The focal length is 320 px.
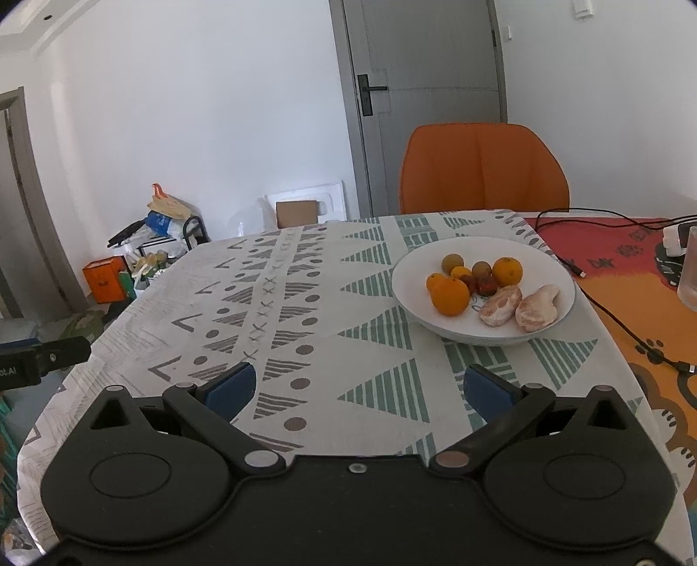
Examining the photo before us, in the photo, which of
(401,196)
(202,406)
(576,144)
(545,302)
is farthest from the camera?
(576,144)

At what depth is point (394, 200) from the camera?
178.3cm

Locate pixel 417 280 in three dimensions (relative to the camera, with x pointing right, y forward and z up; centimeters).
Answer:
(6.8, 37.1, 0.8)

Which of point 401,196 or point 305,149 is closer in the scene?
point 401,196

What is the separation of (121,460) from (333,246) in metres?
0.493

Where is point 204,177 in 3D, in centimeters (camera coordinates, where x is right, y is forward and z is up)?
(-93.0, 174.0, 67.1)

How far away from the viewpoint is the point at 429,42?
131.5 cm

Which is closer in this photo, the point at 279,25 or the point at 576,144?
the point at 576,144

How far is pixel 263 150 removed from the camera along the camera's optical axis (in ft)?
5.467

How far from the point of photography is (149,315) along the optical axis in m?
0.425

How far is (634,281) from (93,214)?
9.543ft

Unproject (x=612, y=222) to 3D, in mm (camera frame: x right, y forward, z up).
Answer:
(519, 505, 134)

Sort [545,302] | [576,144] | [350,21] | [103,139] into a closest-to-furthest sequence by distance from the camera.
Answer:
[545,302] < [576,144] < [350,21] < [103,139]

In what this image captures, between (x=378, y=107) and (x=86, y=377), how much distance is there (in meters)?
1.682

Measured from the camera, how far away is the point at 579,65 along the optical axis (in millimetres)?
730

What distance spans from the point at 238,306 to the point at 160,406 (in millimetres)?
355

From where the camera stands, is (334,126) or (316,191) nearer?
(334,126)

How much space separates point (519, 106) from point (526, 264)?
1444 mm

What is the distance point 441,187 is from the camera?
776mm

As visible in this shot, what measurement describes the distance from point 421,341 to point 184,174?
1966mm

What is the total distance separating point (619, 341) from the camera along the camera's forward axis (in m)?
0.259

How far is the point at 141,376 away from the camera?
0.313 metres

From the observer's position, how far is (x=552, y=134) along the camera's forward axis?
1087 mm
